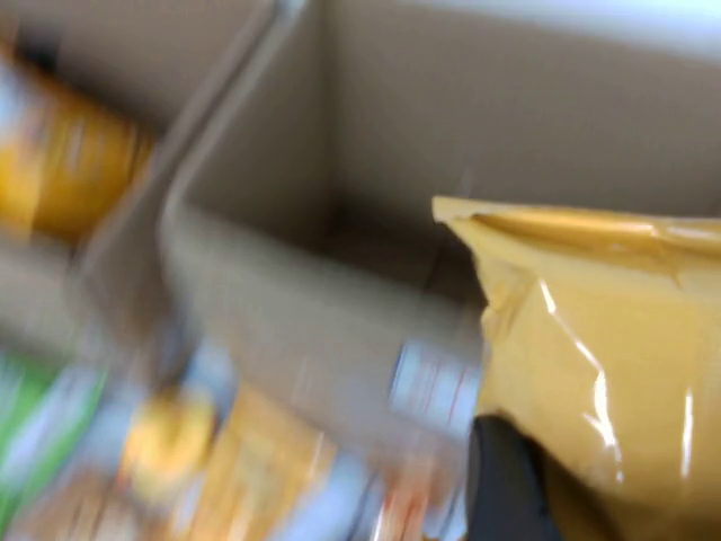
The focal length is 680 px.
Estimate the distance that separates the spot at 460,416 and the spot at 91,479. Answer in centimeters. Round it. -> 24 centimeters
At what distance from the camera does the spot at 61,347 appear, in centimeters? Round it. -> 38 centimeters
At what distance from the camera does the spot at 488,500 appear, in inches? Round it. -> 3 inches
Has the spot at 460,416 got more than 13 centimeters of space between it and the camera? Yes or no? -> yes
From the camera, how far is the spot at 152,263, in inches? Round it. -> 14 inches
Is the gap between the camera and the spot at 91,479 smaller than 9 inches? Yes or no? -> no
